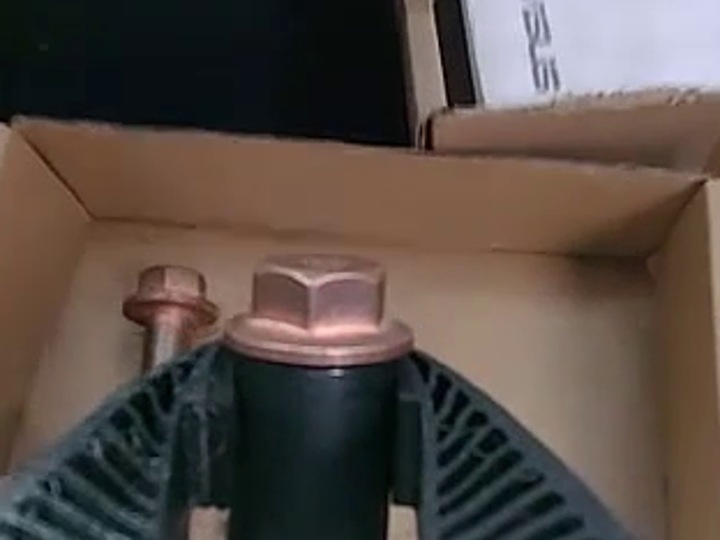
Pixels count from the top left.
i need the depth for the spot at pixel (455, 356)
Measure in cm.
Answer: ~24.7 centimetres
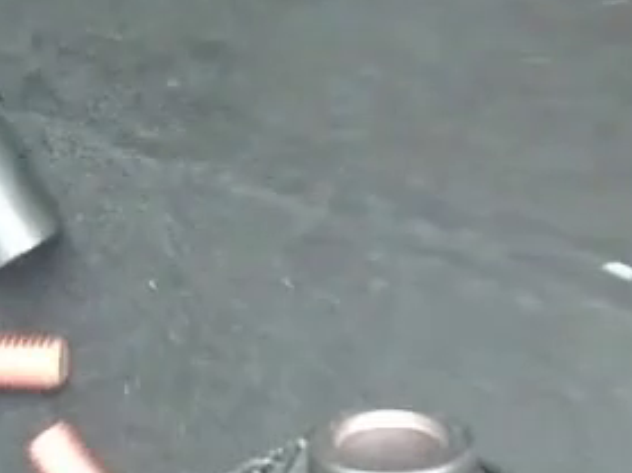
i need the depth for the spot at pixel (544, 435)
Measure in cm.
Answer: ~20.0 centimetres
